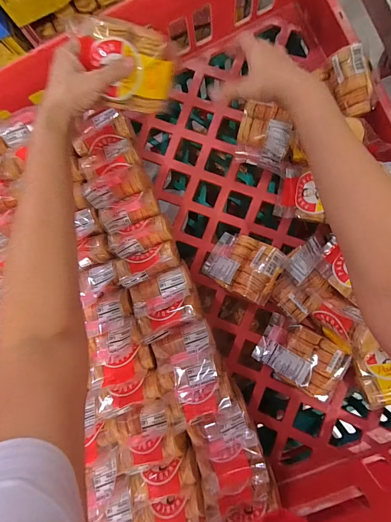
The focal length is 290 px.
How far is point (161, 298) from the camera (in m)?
0.40
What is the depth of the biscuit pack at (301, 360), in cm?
44.7
